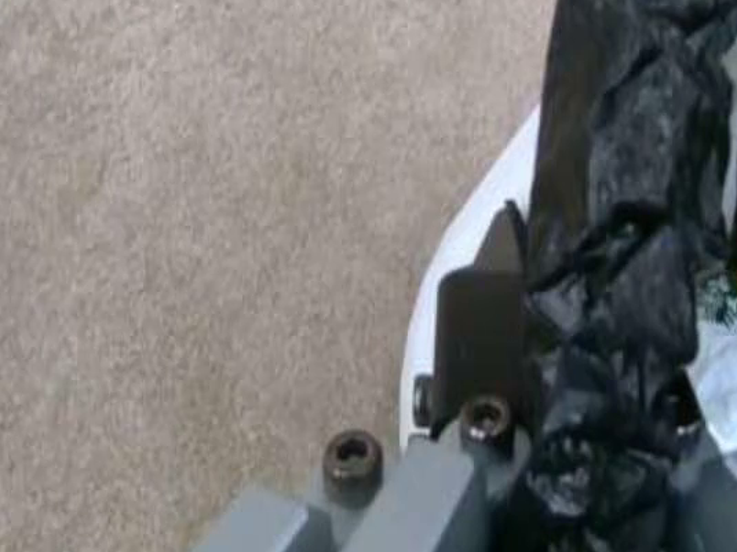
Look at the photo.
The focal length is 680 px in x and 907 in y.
Q1. What distance separates the point at (x=248, y=534) from the camera?
A1. ~0.087 m

Q2. Which one is more distant from the lens: the point at (x=329, y=51) or the point at (x=193, y=387)?
A2. the point at (x=329, y=51)

Q3. How far is the point at (x=68, y=214) from where the picture was taken?
A3. ~0.378 m

